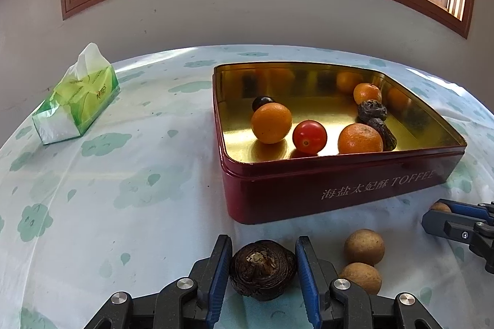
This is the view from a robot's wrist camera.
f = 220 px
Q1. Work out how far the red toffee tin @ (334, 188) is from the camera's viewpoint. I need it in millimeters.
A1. 136 millimeters

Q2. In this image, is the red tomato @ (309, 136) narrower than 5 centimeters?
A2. Yep

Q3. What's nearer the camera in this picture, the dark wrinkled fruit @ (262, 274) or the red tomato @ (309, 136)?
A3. The dark wrinkled fruit

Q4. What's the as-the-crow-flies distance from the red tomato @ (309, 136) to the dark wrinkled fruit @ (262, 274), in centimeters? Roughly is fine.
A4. 12 centimeters

